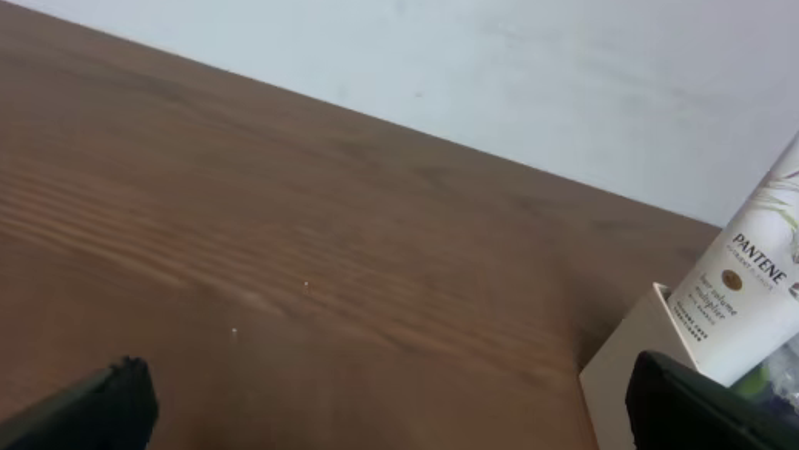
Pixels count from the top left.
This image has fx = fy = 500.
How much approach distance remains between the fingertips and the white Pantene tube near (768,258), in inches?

5.4

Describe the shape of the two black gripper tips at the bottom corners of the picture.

They are blunt, tapered fingers with rounded ends.

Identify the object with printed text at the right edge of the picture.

It is a white Pantene hair product container.

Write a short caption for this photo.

Pantene product in a box beside a brown wooden surface

